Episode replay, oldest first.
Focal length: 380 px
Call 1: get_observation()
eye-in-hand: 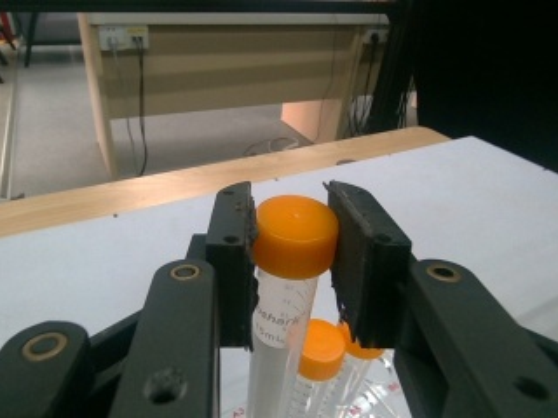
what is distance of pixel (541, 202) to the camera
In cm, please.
50 centimetres
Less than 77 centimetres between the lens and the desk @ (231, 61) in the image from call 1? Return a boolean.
false
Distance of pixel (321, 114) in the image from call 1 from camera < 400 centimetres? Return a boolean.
true
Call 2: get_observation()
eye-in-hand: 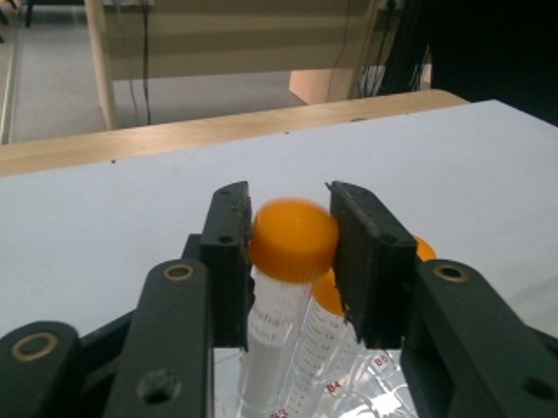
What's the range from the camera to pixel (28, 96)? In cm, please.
201 centimetres
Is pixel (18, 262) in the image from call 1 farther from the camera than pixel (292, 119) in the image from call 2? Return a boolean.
false
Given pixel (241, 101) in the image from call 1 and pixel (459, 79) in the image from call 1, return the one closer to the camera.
pixel (459, 79) in the image from call 1
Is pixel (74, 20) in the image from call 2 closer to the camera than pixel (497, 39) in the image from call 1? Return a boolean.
false
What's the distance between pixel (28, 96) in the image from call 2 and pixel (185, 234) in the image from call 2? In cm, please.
227 centimetres
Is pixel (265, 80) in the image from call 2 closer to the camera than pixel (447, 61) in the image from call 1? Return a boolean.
false
